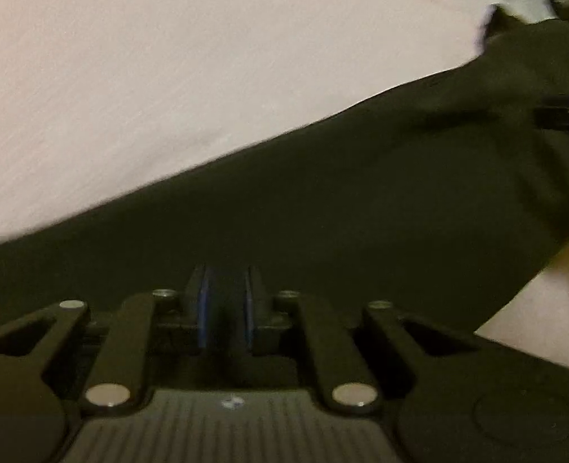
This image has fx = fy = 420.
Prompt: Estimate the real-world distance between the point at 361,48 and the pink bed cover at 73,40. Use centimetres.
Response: 27.1 centimetres

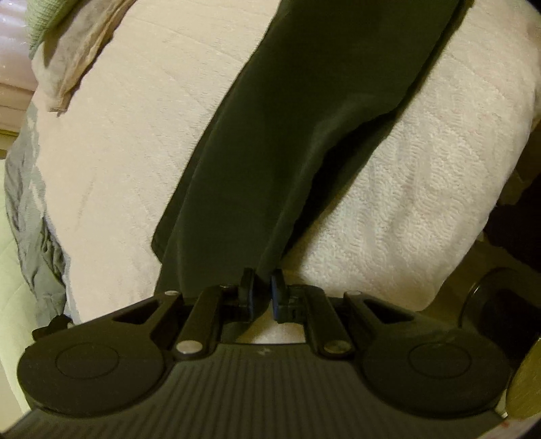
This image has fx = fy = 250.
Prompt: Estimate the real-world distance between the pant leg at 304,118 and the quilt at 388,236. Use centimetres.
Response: 12.9 centimetres

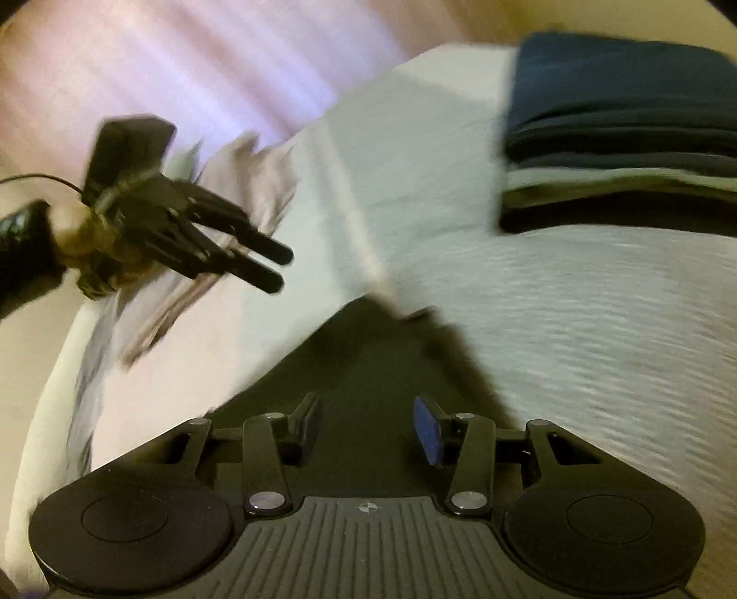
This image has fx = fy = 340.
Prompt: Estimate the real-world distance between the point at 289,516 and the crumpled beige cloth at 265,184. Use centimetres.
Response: 84.6 centimetres

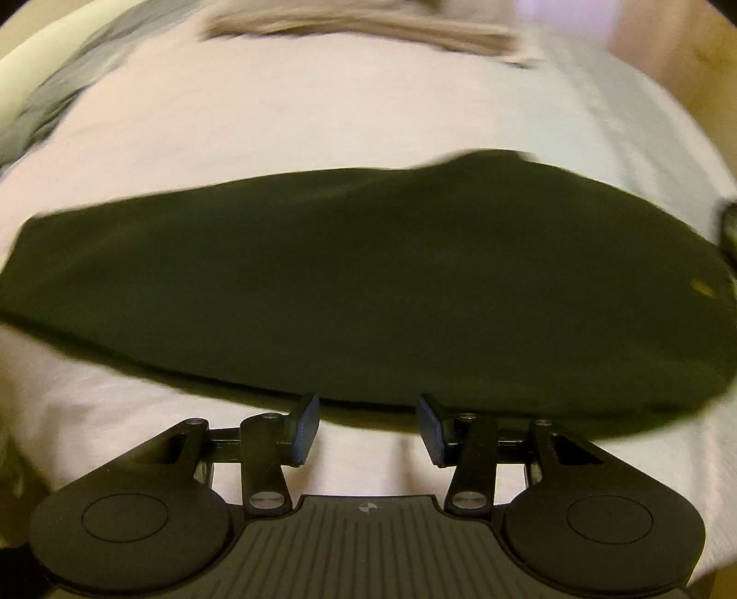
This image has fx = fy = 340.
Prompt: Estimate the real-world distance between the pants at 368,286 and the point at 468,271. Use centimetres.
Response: 7.0 centimetres

